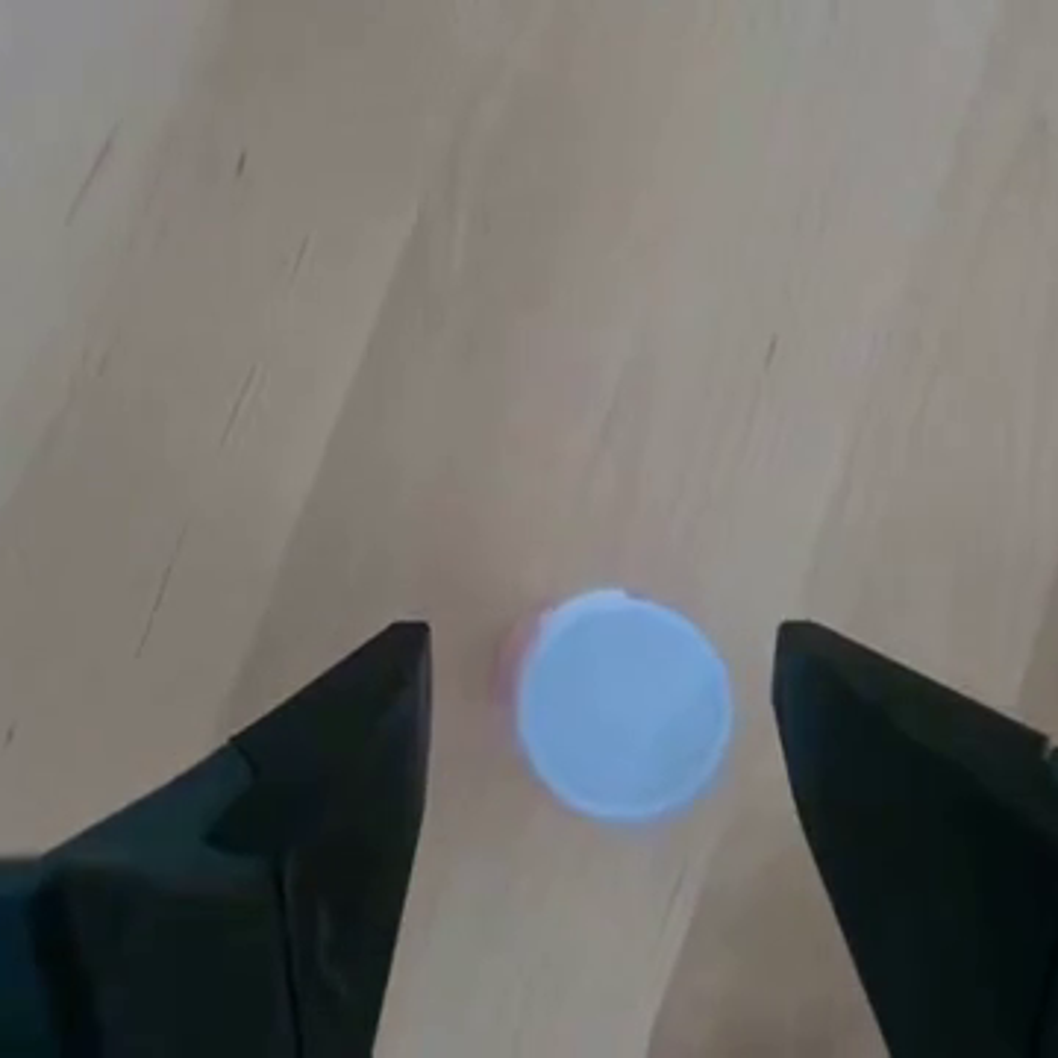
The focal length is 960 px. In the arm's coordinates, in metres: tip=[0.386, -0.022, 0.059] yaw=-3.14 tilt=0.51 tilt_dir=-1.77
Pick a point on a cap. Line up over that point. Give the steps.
Cap: at (624, 706)
Where the gripper would land: (582, 687)
Offset right in the picture: about 0.006 m
Offset up in the picture: about -0.002 m
Picture right, in the arm's axes = (cos(yaw), sin(yaw)) = (cos(-3.14), sin(-3.14)) = (-1.000, -0.002)
Picture up, in the arm's axes = (-sin(yaw), cos(yaw)) = (0.002, -1.000)
Move = offset right * picture right + offset up * picture up = 0.006 * (-1.000, -0.002) + (-0.002) * (0.002, -1.000) = (-0.006, 0.002) m
Goal = tip + move = (0.386, -0.022) + (-0.006, 0.002) = (0.380, -0.020) m
Length of the move = sqrt((-0.006)^2 + 0.002^2) = 0.006 m
Lined up before moving (within 0.02 m)? 0.006 < 0.02, so yes
